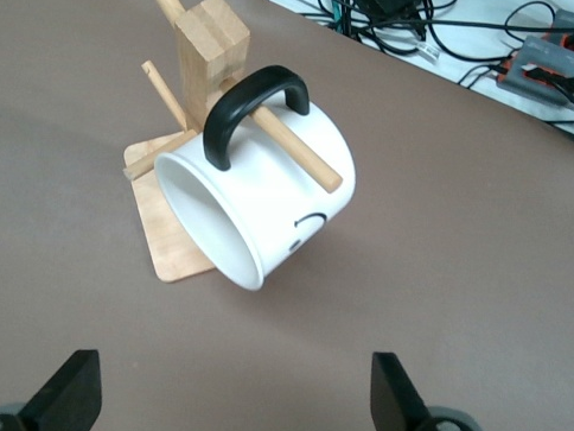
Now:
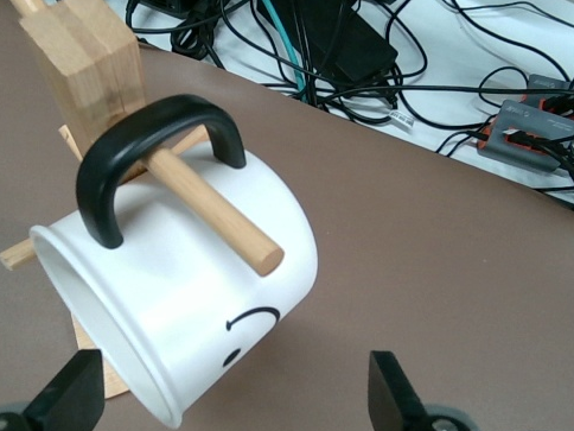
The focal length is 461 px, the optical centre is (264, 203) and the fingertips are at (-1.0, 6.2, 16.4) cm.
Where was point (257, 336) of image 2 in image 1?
[311, 233]
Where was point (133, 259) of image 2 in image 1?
[238, 177]
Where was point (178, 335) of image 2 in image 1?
[266, 229]
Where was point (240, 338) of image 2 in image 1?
[301, 233]
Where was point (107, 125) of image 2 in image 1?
[220, 87]
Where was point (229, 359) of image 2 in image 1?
[293, 246]
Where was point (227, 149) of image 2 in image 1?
[298, 102]
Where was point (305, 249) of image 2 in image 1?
[350, 175]
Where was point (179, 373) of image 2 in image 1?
[264, 251]
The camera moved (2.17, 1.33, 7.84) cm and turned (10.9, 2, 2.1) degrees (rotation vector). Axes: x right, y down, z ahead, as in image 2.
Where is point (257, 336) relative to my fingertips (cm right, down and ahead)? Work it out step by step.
Match in image 1: (311, 233)
Lens distortion: small
With the camera's turn undone = (311, 233) rotated by (-10.9, -2, -2.1) degrees = (299, 322)
Shift in x = 299 − 257 = 42 px
Pixels from centre = 299 − 264 = 35 px
Depth = (focal length × move right − pixels from centre × move ahead) / shift = (461 × 2.17 − 35 × 7.84) / 42 = (1000.37 − 274.4) / 42 = 725.97 / 42 = 17.3 cm
Right of the camera = (x − centre x) × depth / focal length = (257 − 264) × 17.3 / 461 = -0.3 cm
Down from the camera = (y − centre y) × depth / focal length = (336 − 203) × 17.3 / 461 = 5.0 cm
From the fingertips = (right, down, depth) − fingertips = (-0.3, 5.0, 17.3) − (-1.0, 6.2, 16.4) = (0.7, -1.2, 0.9) cm
Would closing now pinch that exact spot? maybe
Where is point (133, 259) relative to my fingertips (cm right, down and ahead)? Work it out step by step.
Match in image 1: (238, 177)
Lens distortion: small
With the camera's turn undone = (238, 177) rotated by (-10.9, -2, -2.1) degrees = (222, 266)
Shift in x = 222 − 133 = 89 px
Pixels from centre = 222 − 264 = -42 px
Depth = (focal length × move right − pixels from centre × move ahead) / shift = (461 × 2.17 − (-42) × 7.84) / 89 = (1000.37 − (-329.28)) / 89 = 1329.65 / 89 = 14.9 cm
Right of the camera = (x − centre x) × depth / focal length = (133 − 264) × 14.9 / 461 = -4.2 cm
Down from the camera = (y − centre y) × depth / focal length = (259 − 203) × 14.9 / 461 = 1.8 cm
From the fingertips = (right, down, depth) − fingertips = (-4.2, 1.8, 14.9) − (-1.0, 6.2, 16.4) = (-3.2, -4.4, -1.5) cm
Would closing now pinch that exact spot? no
